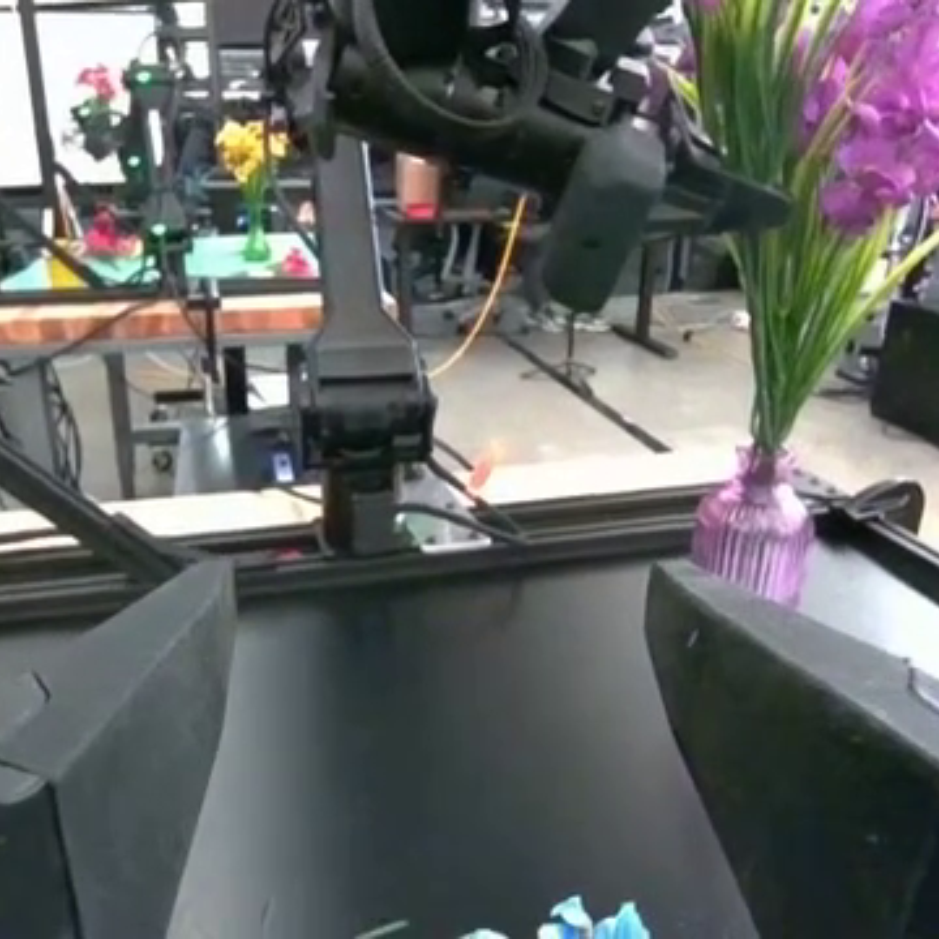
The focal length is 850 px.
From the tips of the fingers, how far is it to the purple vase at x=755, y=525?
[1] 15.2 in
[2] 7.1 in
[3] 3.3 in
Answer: 1
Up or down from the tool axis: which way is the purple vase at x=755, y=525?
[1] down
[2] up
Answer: 1
